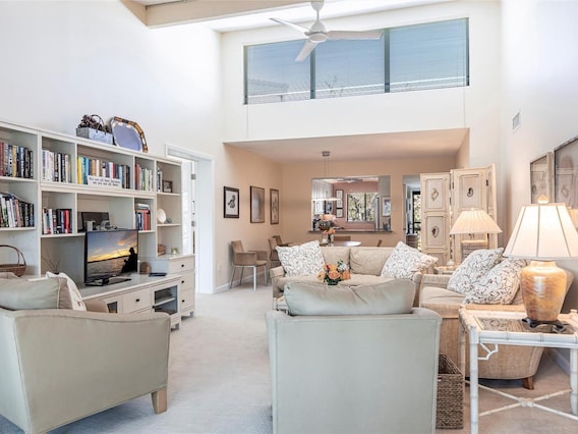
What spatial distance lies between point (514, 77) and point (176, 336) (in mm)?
4761

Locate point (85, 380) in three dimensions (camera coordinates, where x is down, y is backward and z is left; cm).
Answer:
(85, -227, 106)

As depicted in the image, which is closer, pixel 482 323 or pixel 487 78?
pixel 482 323

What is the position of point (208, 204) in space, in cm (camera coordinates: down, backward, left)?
(-20, -681, 127)

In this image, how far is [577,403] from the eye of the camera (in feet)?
8.51

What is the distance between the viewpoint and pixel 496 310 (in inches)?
111

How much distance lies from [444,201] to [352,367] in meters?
5.15

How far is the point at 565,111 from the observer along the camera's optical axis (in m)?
3.32

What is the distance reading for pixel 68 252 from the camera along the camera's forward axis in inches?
157

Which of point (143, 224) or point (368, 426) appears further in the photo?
point (143, 224)

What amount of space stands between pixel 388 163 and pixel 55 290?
8.27 meters

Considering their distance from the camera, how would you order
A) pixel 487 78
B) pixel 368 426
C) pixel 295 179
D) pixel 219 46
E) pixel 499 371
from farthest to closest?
pixel 295 179
pixel 219 46
pixel 487 78
pixel 499 371
pixel 368 426

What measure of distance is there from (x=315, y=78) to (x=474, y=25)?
93.5 inches

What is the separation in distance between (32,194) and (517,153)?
4.93m

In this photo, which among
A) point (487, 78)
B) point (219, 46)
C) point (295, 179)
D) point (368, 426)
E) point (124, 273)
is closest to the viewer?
point (368, 426)

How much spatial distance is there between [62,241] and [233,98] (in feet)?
13.4

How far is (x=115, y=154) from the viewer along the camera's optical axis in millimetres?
4410

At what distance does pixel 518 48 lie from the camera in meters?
4.86

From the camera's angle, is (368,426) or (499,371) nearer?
(368,426)

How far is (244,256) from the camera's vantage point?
708 cm

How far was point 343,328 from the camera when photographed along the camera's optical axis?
204 cm

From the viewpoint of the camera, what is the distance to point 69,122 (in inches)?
160

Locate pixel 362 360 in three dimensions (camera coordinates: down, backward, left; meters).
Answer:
(0.67, -2.04, -0.35)
